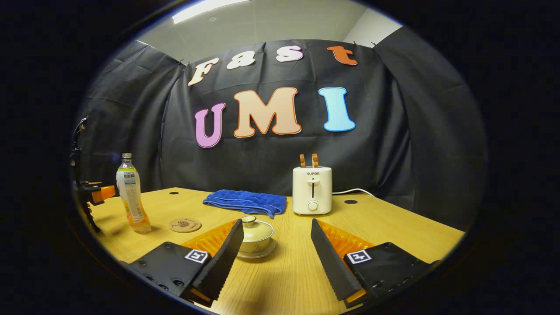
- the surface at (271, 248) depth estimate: 21.6 cm.
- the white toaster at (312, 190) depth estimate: 41.7 cm.
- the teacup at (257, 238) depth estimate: 19.1 cm.
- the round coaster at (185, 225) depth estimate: 28.4 cm.
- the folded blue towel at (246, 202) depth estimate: 49.2 cm.
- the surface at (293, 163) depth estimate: 75.2 cm.
